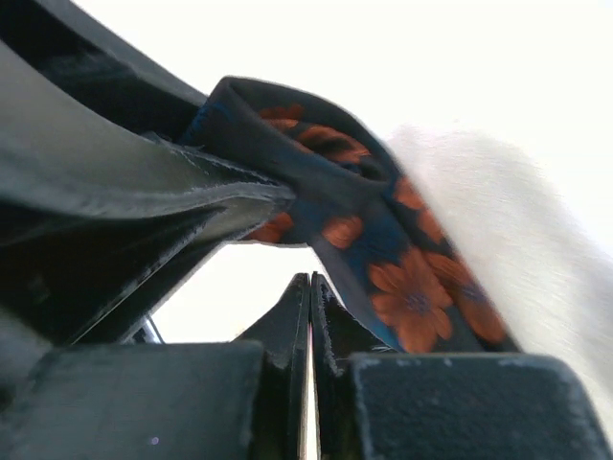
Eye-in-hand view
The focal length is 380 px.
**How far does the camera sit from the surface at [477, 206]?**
155 millimetres

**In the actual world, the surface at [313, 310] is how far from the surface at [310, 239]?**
54 millimetres

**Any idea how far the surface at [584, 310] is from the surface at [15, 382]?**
173 millimetres

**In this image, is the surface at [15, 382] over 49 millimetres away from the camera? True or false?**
true

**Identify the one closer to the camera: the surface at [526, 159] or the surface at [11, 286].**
the surface at [11, 286]

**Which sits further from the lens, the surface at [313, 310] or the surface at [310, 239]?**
the surface at [310, 239]

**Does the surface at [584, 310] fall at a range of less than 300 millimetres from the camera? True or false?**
true

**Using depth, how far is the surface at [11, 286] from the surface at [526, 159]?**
161 millimetres

